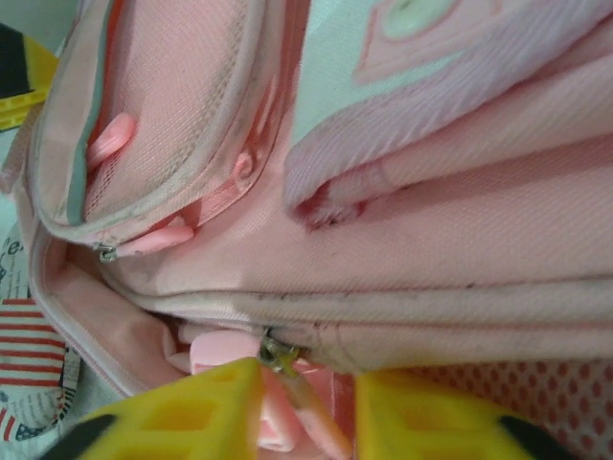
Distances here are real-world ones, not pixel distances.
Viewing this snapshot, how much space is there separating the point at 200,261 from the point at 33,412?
188 mm

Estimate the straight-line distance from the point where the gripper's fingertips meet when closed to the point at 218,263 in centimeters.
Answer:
4.2

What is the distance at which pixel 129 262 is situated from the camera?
14.1cm

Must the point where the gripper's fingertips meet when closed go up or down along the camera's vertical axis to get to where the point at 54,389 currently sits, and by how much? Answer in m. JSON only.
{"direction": "down", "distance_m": 0.057}

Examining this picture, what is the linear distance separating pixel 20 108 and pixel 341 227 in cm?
26.3

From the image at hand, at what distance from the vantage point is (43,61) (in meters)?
0.240

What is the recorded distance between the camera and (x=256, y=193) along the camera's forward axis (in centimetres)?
10.9

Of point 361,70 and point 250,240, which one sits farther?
point 250,240

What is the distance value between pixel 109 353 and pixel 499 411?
4.50 inches

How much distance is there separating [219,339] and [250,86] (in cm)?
7.1

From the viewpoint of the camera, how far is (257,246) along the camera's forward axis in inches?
4.06

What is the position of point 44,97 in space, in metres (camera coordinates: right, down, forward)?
(-0.169, -0.088, 0.241)

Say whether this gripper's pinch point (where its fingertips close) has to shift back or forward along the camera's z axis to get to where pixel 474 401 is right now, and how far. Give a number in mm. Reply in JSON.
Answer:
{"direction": "back", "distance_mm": 24}

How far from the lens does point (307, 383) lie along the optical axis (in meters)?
0.092

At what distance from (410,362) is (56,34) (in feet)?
2.017

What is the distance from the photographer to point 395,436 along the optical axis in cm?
5.8

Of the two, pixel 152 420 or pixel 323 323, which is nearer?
pixel 152 420

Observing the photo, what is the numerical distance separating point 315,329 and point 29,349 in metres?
0.228

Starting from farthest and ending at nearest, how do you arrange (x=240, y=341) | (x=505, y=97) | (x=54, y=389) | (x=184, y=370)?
(x=54, y=389)
(x=184, y=370)
(x=240, y=341)
(x=505, y=97)

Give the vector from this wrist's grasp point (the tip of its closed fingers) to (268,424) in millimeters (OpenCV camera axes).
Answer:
(-10, 11, 0)

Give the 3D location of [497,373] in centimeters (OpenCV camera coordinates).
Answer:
(3.8, 2.8, 7.4)

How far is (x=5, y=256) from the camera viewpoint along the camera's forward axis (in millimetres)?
265

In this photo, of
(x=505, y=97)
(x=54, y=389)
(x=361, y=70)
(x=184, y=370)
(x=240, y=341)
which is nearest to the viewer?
(x=505, y=97)

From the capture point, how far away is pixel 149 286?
13.2cm

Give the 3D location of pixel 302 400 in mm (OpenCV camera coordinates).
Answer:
(-1, 40, 90)

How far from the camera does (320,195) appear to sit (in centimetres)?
8.1

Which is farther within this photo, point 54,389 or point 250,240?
point 54,389
